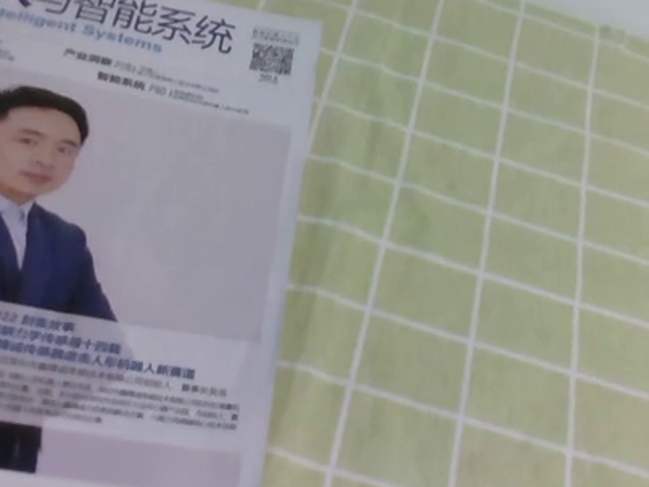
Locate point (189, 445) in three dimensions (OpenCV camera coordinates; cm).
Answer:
(-5.0, 7.5, 36.7)

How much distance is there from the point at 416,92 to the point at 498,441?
7.95 inches

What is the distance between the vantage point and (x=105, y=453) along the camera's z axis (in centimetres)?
35.9

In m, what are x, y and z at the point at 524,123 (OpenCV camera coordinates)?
(0.107, -0.065, 0.522)

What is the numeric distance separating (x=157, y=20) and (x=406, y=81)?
133mm

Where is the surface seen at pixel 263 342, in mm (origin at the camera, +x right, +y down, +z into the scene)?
(-25, 41, 401)

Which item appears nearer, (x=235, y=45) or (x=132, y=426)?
(x=132, y=426)

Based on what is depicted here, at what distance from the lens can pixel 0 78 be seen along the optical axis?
45.9cm

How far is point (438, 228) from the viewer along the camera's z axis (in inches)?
18.25

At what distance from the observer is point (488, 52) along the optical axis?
1.809 feet

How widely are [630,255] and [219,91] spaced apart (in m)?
0.219

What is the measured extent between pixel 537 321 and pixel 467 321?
34 mm

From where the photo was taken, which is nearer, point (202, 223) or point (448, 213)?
point (202, 223)

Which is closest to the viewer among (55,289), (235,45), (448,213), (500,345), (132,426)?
(132,426)

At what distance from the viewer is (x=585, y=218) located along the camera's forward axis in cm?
48.8

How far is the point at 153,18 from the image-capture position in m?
0.507

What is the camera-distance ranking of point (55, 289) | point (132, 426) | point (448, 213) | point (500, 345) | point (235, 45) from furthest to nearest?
1. point (235, 45)
2. point (448, 213)
3. point (500, 345)
4. point (55, 289)
5. point (132, 426)

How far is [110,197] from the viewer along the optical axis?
431 millimetres

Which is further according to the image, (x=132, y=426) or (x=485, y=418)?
(x=485, y=418)

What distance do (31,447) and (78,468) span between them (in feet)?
0.060

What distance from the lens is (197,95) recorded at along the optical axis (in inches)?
18.93

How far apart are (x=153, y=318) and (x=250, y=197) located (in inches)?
3.14

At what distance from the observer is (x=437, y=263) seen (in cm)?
44.9
